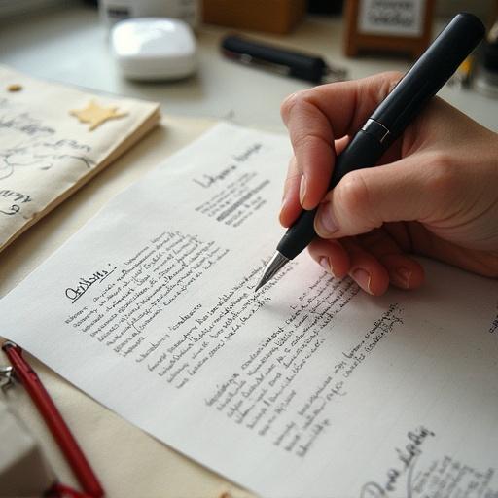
Looking at the stationery item at <388, 123>, how wide is it? 1.5 centimeters
Depth to the small white object at <154, 48>, please. 55.0 centimeters
check: width of the small white object at <154, 48> < 2.2 centimeters? no
need distance the yellow star patch at <96, 114> to the stationery item at <388, 123> 18.3 centimeters
Tell me: the yellow star patch at <96, 114> or the stationery item at <388, 123>, which is nearer the camera? the stationery item
What's the end-to-end length of the stationery item at <388, 123>? 15.6 centimeters
If you measured the yellow star patch at <96, 114> with a tape, what would you get along its longest side? 3.2 centimeters
